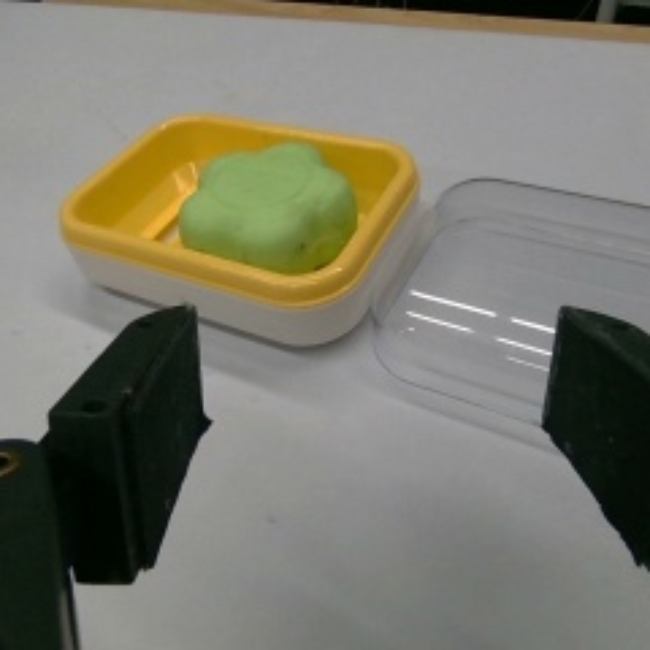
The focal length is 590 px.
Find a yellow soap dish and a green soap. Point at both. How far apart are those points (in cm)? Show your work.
Yellow soap dish: at (299, 310), depth ≈ 19.2 cm
Green soap: at (266, 218), depth ≈ 19.9 cm
Difference across the image ≈ 3.3 cm
Depth difference = 19.9 - 19.2 = 0.7 cm
Distance = √(difference across the image² + depth difference²) = √(3.3² + 0.7²) = 3.4 cm
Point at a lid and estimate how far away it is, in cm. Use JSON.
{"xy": [529, 250], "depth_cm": 23.6}
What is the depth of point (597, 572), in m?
0.15
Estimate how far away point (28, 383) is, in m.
0.22
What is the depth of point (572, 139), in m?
0.29
